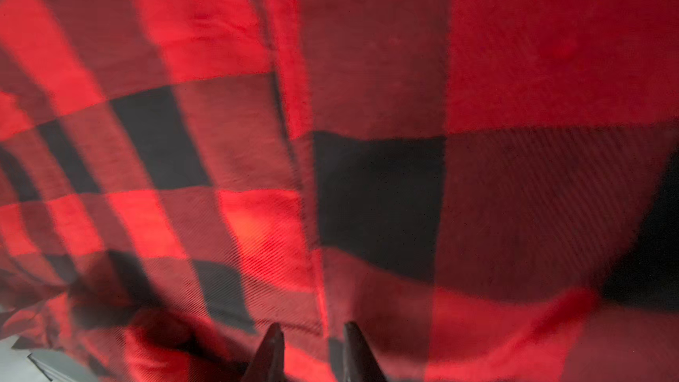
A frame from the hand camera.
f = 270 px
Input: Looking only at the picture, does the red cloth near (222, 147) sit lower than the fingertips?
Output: no
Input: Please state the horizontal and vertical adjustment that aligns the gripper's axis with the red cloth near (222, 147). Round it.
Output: 3 cm to the left / 6 cm up
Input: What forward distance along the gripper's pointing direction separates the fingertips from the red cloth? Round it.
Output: 3 cm
